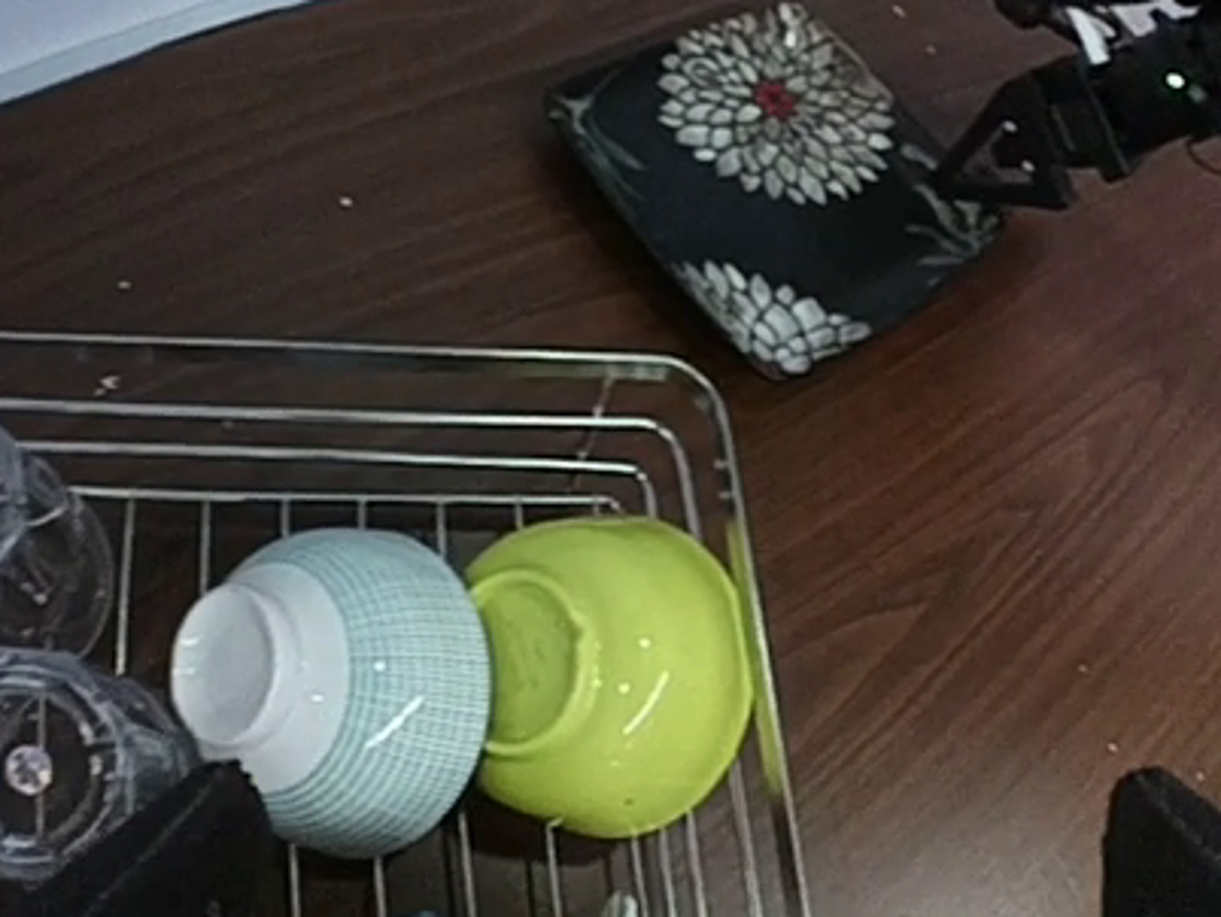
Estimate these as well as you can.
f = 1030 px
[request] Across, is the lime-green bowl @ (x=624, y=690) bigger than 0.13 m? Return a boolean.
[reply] False
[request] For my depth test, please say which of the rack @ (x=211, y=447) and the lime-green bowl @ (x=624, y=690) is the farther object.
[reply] The rack
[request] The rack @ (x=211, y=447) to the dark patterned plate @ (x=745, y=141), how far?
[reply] 0.307 m
